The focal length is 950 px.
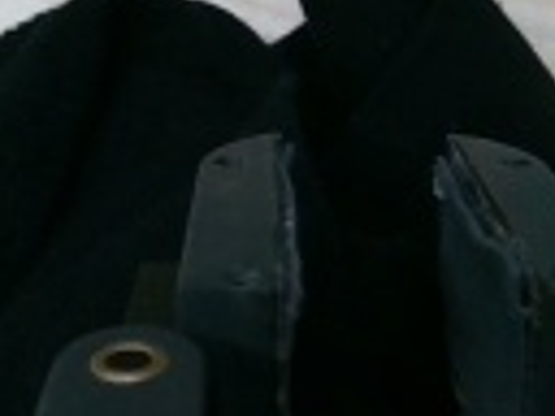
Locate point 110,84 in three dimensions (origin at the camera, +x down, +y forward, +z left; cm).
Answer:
(-2.4, 18.0, 3.2)

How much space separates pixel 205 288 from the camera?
0.254ft

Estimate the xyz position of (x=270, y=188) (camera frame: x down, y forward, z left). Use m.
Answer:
(-0.002, 0.095, 0.001)

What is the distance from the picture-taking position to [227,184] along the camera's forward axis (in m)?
0.097

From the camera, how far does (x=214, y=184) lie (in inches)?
3.80

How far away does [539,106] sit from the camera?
0.169m

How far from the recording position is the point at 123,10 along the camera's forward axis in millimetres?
181

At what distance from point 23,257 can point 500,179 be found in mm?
101

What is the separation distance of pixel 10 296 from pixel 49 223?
0.048 feet

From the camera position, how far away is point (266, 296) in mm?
77

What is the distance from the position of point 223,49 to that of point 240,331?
11.1cm

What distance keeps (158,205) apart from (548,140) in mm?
71

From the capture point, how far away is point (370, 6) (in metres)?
0.178

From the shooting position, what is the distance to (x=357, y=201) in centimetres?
16.3

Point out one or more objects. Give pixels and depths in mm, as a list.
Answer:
- black cloth (15,201): 169 mm
